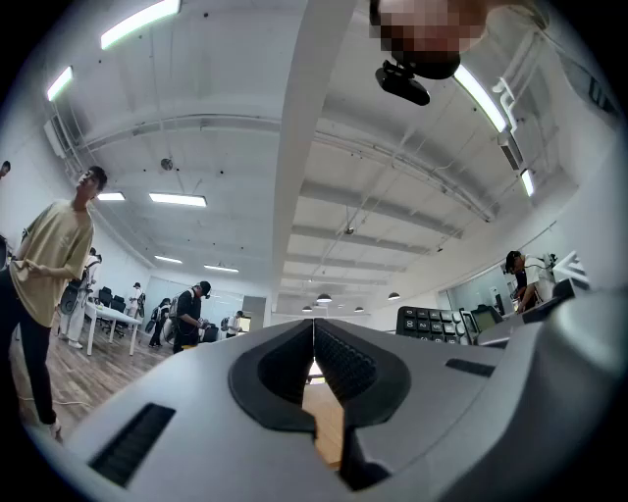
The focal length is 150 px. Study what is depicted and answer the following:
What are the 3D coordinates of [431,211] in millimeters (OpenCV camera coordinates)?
(3069, -960, 3219)

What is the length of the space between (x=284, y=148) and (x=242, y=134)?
1.809 metres

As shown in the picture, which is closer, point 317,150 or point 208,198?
point 317,150

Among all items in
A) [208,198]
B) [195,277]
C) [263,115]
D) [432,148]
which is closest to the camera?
[263,115]

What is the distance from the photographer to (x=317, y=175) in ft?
8.697

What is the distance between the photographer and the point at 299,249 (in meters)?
5.021

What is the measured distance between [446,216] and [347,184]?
3151 mm

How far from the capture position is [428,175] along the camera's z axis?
6.951ft

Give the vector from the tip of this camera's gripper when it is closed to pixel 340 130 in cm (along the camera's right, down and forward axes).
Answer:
(37.4, -169.8, 163.0)

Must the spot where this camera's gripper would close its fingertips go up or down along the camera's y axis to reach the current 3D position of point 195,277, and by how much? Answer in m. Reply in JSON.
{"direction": "down", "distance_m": 1.175}

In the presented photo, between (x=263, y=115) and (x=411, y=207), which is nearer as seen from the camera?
(x=263, y=115)

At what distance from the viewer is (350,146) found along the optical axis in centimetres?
192.1

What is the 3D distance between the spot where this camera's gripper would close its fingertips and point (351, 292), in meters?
7.652

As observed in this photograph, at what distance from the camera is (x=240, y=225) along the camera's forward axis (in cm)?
390.4

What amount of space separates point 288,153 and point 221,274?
614.4cm

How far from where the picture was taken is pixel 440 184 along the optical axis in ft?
7.999

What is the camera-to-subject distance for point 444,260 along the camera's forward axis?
4788mm

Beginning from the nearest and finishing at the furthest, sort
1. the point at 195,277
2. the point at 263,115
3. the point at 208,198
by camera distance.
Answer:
the point at 263,115, the point at 208,198, the point at 195,277

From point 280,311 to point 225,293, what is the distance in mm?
2557

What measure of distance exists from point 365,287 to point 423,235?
4052mm

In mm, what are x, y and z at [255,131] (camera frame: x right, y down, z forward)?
(-816, -1638, 1690)

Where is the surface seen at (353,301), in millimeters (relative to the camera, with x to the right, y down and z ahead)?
(2133, 2864, 7491)

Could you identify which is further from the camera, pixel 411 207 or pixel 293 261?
pixel 293 261

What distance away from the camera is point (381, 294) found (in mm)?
7254

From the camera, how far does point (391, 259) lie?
5.643m

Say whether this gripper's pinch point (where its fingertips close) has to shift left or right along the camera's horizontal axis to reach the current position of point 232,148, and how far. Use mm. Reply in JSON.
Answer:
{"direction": "left", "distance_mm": 1408}

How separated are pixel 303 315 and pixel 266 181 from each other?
598.4 cm
